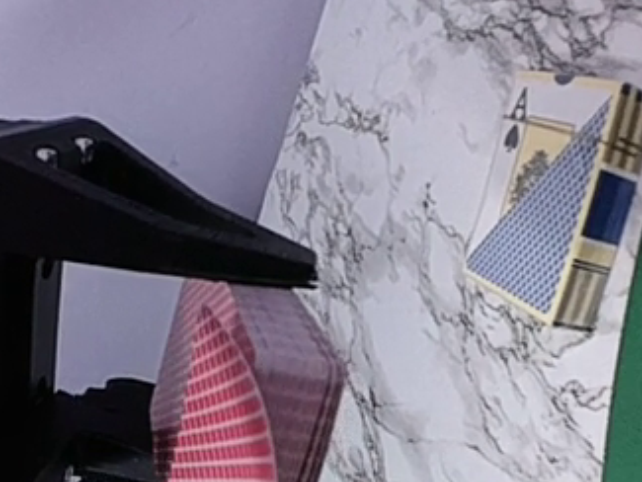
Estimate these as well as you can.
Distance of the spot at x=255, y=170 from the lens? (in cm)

65.2 centimeters.

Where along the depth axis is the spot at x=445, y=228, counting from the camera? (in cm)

34.3 centimeters.

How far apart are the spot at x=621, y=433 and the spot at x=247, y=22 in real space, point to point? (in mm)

475 millimeters.

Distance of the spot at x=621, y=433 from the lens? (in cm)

21.4 centimeters.

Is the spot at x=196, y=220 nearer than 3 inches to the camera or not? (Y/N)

N.

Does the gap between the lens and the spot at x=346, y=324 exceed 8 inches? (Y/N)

Y.

